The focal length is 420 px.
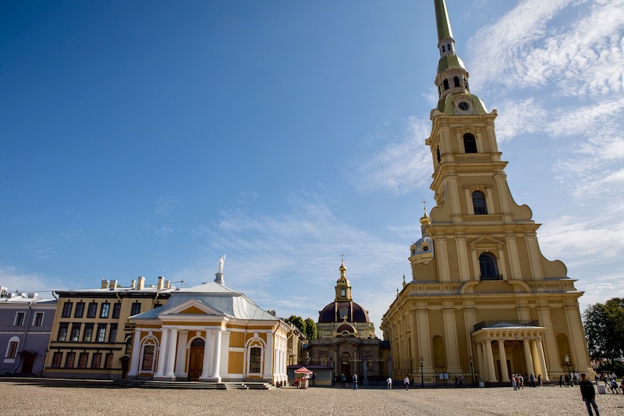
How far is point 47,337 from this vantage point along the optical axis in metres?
41.7

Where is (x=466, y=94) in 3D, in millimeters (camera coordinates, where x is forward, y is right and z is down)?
(42781, 15799, -11599)

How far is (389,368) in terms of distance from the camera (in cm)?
4612

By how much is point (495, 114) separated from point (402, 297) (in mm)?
20497

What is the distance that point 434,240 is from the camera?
37.5 m

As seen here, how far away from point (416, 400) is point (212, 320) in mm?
14666

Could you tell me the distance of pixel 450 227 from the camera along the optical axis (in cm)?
3700

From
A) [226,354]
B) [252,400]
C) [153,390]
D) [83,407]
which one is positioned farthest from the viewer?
[226,354]

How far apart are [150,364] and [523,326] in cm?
2803

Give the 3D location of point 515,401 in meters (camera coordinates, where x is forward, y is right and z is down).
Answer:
(18.64, 9.08, 8.64)

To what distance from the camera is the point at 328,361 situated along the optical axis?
6325 cm

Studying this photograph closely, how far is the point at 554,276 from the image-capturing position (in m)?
35.9

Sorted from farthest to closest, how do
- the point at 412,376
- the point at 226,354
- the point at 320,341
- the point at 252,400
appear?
1. the point at 320,341
2. the point at 412,376
3. the point at 226,354
4. the point at 252,400

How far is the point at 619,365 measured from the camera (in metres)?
47.5

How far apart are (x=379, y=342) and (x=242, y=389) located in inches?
1720

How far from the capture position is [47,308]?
42.6 m

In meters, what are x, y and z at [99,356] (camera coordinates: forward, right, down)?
(40.59, -20.68, 14.42)

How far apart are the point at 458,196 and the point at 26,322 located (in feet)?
146

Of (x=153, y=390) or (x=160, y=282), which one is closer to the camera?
(x=153, y=390)

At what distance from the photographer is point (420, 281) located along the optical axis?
36125 millimetres

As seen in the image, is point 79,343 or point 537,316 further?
point 79,343

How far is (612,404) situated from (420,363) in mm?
17406

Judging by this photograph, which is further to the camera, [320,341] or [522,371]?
[320,341]
